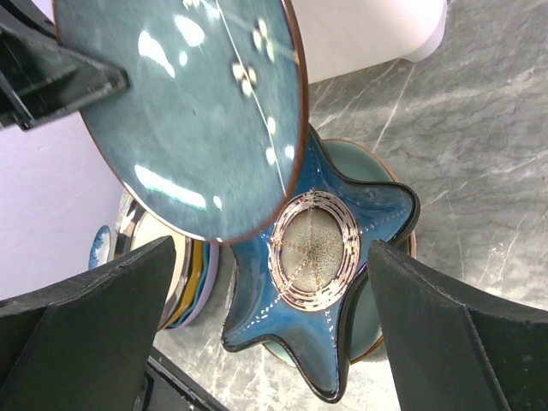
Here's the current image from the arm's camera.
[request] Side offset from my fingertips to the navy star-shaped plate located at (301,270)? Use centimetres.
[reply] Right: 2.4 centimetres
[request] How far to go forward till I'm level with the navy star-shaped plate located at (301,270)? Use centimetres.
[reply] 6.6 centimetres
